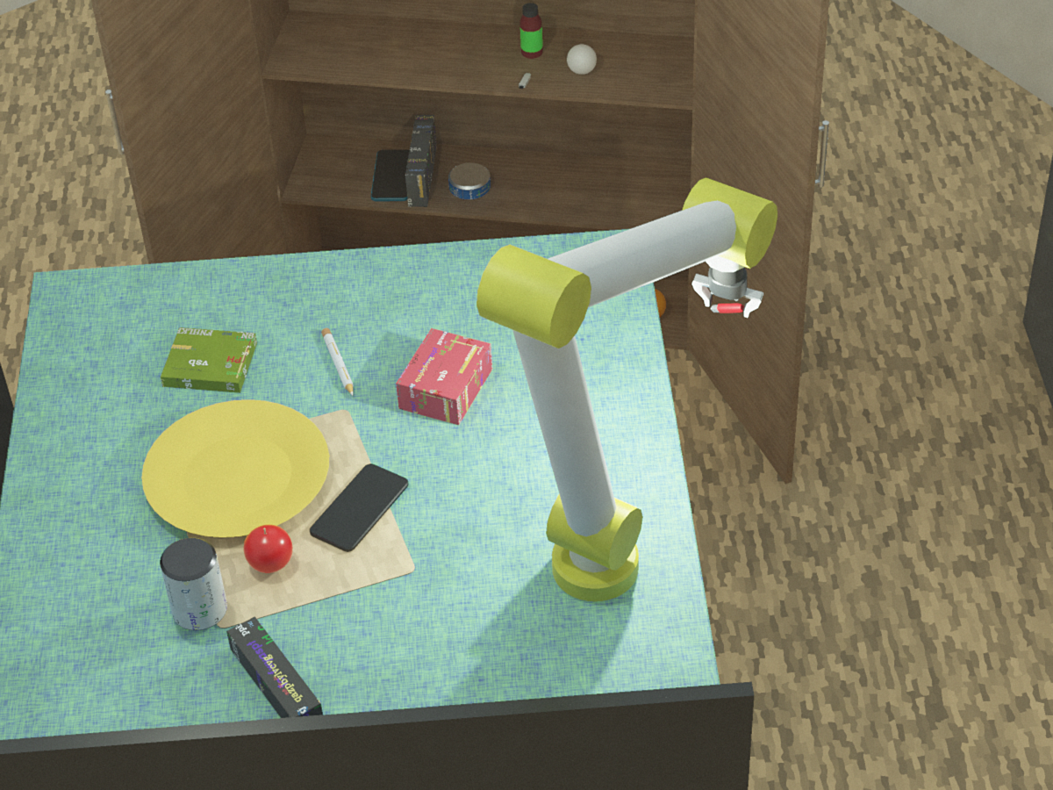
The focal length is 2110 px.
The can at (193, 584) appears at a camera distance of 2.73 m.
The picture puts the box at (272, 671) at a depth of 2.70 m.
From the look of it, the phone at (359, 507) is 2.93 m from the camera.
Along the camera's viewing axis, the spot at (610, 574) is 2.80 m out.
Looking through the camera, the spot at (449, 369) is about 3.05 m away.
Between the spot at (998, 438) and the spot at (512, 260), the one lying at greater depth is the spot at (998, 438).
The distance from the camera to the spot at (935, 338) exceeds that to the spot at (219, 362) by 1.28 m.
